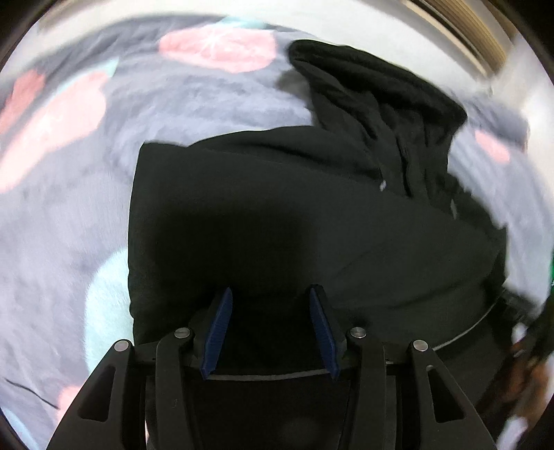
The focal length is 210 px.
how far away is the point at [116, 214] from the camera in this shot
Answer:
Approximately 14.1 cm.
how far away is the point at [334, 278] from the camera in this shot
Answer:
Approximately 13.0 cm.
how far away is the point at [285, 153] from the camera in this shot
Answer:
Approximately 16.3 cm.
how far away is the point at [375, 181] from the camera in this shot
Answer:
Approximately 18.5 cm.
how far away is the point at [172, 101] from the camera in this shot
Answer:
Approximately 20.2 cm.
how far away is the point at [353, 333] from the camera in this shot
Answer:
Approximately 7.7 cm.
